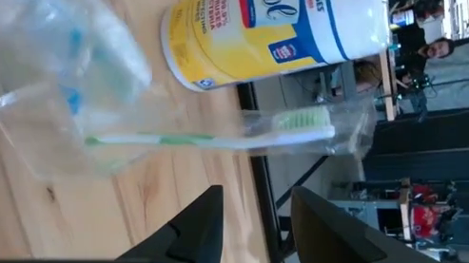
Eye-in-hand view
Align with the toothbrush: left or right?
right
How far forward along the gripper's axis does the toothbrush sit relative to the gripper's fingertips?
roughly 5.3 centimetres
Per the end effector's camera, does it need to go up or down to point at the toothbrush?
up
